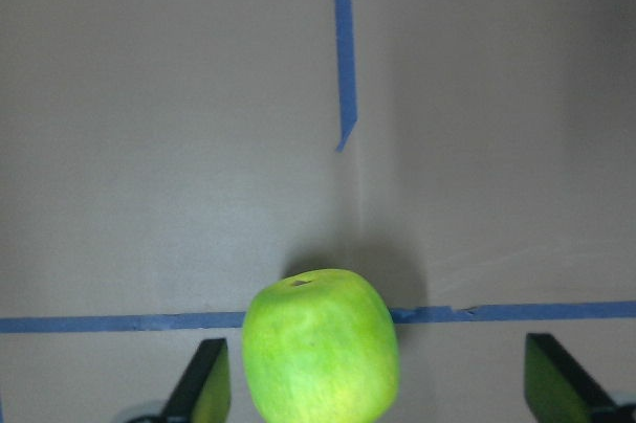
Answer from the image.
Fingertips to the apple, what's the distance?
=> Approx. 0.083 meters
